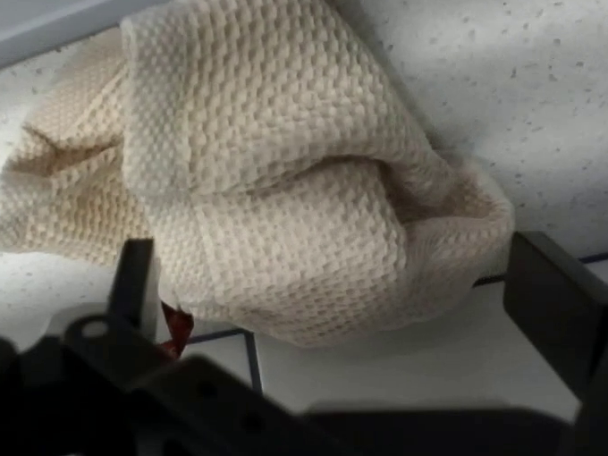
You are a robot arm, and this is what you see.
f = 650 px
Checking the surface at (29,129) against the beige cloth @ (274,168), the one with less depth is the beige cloth @ (274,168).
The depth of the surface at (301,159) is 0.205 m.
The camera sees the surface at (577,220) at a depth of 0.346 m.
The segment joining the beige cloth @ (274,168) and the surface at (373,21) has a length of 0.076 m.
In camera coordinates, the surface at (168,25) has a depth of 0.183 m.
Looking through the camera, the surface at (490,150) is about 0.301 m away.
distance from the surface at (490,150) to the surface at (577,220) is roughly 0.075 m
